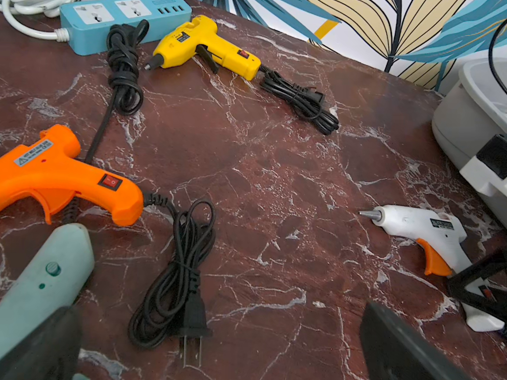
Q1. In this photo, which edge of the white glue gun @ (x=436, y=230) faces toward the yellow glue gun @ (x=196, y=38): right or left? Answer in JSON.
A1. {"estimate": "left"}

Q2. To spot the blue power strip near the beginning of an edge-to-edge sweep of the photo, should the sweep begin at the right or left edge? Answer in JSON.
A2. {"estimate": "left"}

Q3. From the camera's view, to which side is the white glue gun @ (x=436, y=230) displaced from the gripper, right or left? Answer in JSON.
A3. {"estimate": "right"}

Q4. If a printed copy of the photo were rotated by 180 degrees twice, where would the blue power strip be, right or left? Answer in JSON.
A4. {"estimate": "left"}

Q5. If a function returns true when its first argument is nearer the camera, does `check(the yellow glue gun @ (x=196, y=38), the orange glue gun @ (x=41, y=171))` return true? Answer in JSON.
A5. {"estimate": "no"}

